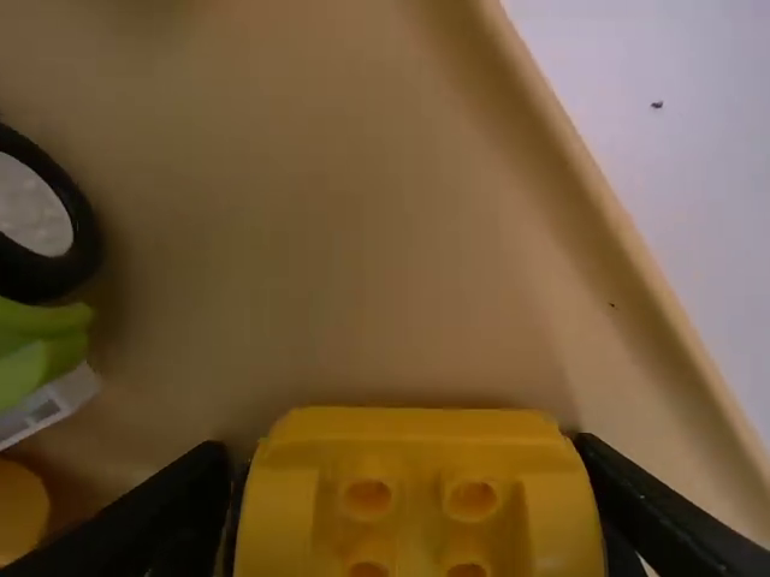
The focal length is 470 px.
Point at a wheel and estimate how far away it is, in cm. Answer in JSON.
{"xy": [49, 231], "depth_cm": 6.9}
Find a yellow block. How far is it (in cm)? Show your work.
Position in the image: (359, 492)
Endpoints: (244, 492), (591, 492)
Size in pixels = 591 - 244 = 347 px
Actual size: about 5.2 cm
Distance from the camera = focal length * actual size / size in pixels = 470 * 5.2 / 347 = 7.0 cm
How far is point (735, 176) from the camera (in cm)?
8.2
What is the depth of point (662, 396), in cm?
9.3
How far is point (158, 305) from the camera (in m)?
0.088
